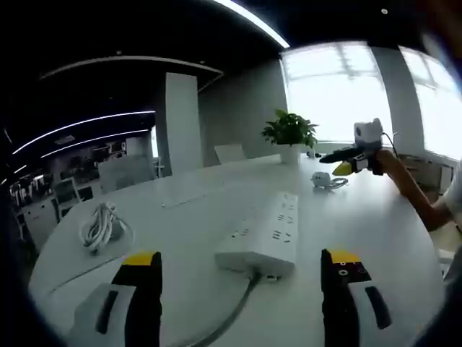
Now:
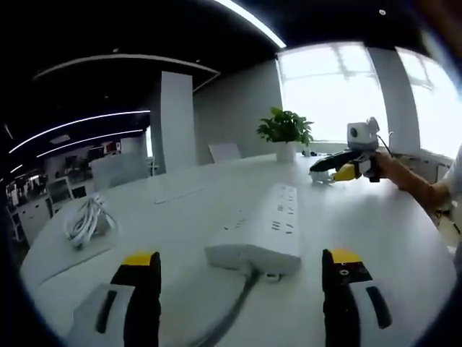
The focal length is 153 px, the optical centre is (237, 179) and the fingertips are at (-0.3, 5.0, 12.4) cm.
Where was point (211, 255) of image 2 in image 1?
[218, 260]
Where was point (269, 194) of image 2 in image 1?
[272, 200]
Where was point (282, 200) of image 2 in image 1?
[283, 208]
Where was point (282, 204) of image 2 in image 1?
[283, 212]
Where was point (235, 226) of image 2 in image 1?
[240, 234]
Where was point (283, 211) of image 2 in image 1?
[284, 219]
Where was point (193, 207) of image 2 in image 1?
[201, 213]
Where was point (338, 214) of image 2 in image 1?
[337, 220]
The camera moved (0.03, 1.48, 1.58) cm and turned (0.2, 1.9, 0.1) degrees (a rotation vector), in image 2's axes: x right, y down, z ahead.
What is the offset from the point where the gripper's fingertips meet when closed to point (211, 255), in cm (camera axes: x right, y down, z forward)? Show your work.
Match in image 1: (218, 260)
Lens distortion: too large to triangulate
Depth by eye ≈ 13.3 cm
Right of the camera ≈ -2.5 cm
Down from the camera ≈ 7.3 cm
Offset = (right, down, depth) − fingertips = (-2.5, 7.3, 13.3) − (-0.3, 5.0, 12.4) = (-2.2, 2.3, 0.9) cm
Between the fingers? no
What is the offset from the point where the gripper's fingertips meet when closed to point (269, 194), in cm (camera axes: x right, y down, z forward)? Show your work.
Match in image 1: (272, 200)
Lens distortion: small
With the camera's turn undone = (272, 200) rotated by (-0.2, -1.9, -0.1) degrees = (267, 200)
Parallax in y = 200 − 194 = 6 px, too small to triangulate
Depth by eye ≈ 24.2 cm
Right of the camera ≈ 5.3 cm
Down from the camera ≈ 2.5 cm
Offset = (right, down, depth) − fingertips = (5.3, 2.5, 24.2) − (-0.3, 5.0, 12.4) = (5.6, -2.5, 11.8) cm
Between the fingers? no
